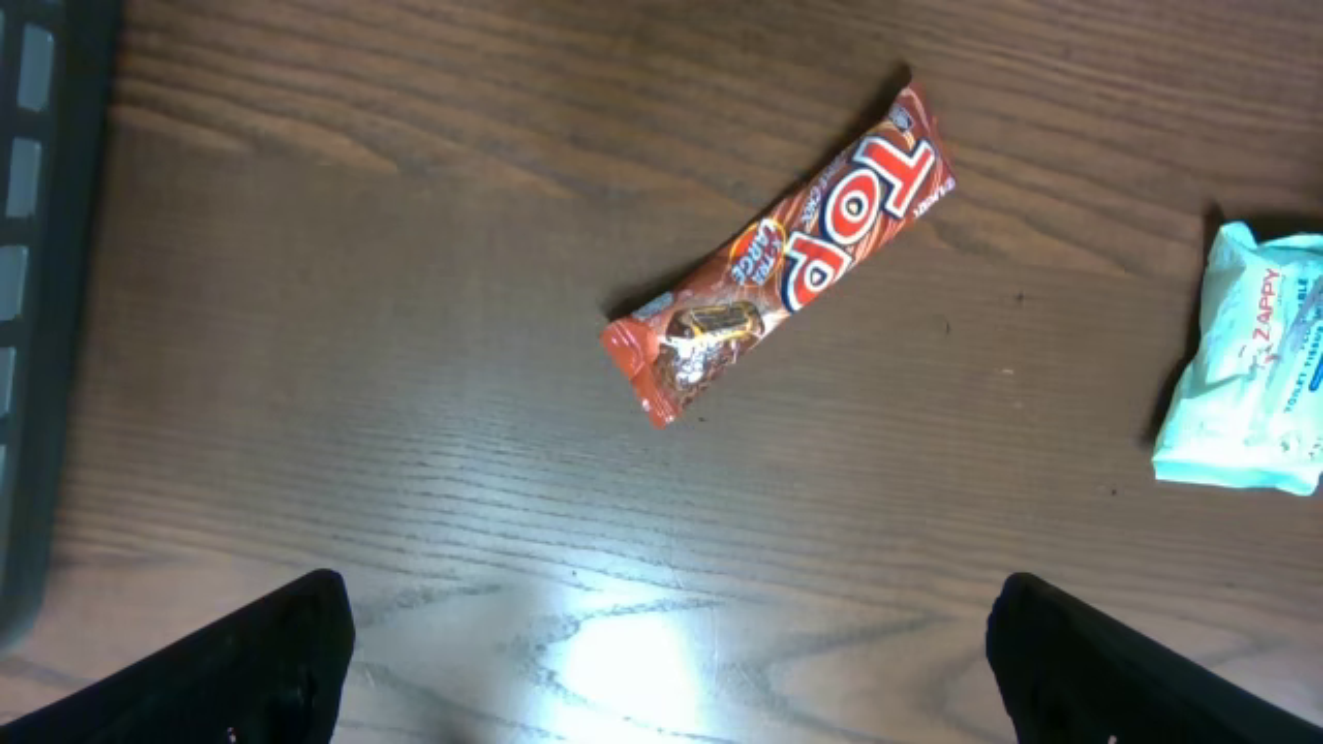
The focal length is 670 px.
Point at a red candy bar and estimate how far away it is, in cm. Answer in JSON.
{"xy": [691, 331], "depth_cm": 28.1}
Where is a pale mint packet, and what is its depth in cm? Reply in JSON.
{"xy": [1243, 426], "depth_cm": 32.3}
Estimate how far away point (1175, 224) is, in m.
0.32
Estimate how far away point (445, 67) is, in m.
0.28
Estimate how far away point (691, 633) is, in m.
0.33
